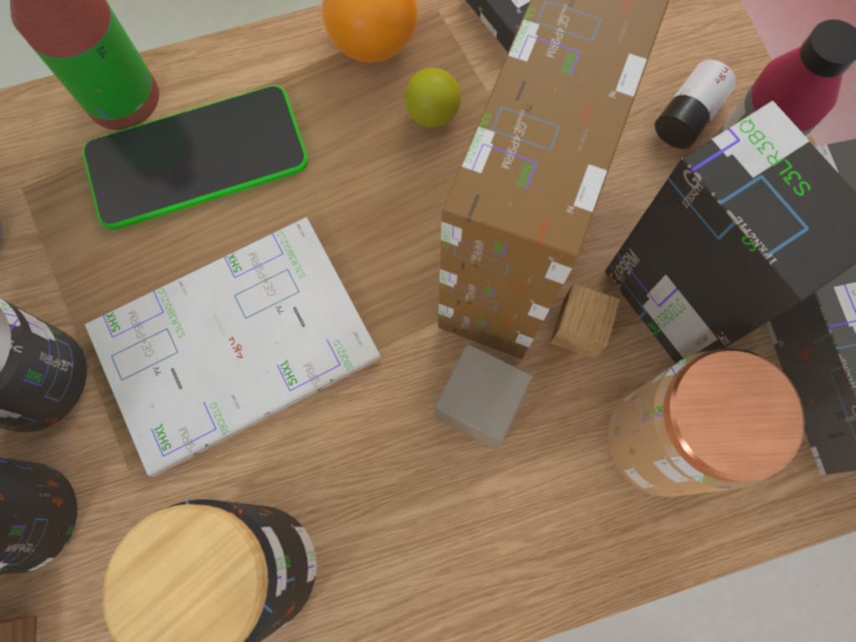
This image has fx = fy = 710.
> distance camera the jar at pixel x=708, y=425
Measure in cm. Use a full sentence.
Measured from the camera, the jar at pixel x=708, y=425 is 35.9 cm away.
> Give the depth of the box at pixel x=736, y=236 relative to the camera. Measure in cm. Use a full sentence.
Measured from the camera, the box at pixel x=736, y=236 is 35.4 cm away.
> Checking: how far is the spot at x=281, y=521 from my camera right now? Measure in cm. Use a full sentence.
Relative to the camera, the spot at x=281, y=521 sits at a depth of 41.2 cm.
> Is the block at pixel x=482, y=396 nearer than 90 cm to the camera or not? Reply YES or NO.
YES
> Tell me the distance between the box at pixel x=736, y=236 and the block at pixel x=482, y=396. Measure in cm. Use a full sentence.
The actual distance between the box at pixel x=736, y=236 and the block at pixel x=482, y=396 is close to 17.6 cm.
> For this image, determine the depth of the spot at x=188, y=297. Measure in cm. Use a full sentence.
The depth of the spot at x=188, y=297 is 50.3 cm.
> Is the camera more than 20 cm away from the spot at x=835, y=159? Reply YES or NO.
YES
